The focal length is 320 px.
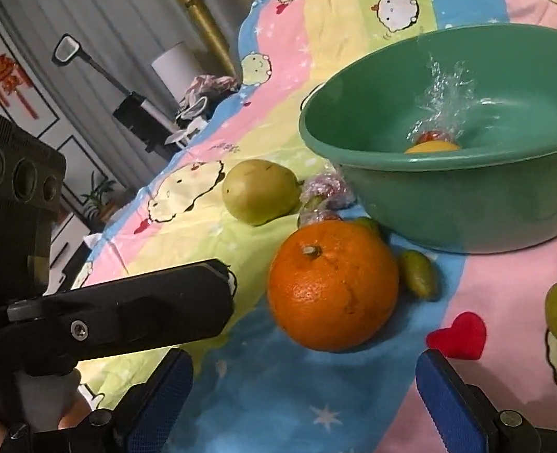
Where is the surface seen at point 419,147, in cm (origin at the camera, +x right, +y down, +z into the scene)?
(7.3, -4.3, 15.4)

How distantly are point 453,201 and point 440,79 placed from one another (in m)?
0.139

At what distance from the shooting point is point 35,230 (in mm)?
133

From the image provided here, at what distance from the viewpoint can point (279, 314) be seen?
0.142 m

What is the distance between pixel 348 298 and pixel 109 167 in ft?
8.262

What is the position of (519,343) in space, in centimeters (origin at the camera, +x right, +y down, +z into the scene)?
(9.9, 4.6, 9.8)

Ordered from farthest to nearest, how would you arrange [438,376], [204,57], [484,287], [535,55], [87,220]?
[87,220] > [204,57] > [535,55] > [484,287] > [438,376]

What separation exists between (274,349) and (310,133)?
11.9 centimetres

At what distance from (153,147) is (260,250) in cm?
133.8

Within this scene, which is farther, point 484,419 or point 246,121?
point 246,121

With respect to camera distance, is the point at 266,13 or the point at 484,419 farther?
the point at 266,13

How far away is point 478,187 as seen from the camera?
0.338ft

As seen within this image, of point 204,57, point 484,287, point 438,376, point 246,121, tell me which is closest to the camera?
point 438,376

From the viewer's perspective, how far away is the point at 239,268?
0.794 feet

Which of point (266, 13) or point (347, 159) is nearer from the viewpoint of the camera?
point (347, 159)

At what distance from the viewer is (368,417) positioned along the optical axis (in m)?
0.112

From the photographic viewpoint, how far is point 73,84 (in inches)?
64.24

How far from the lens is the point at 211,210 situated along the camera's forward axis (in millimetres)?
342

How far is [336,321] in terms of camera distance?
12.5cm

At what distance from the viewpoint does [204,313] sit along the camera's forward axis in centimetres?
7.4

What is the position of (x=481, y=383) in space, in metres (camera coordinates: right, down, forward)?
(0.080, 0.060, 0.097)

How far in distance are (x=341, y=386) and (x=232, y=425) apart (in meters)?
0.060

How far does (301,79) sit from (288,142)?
267 millimetres
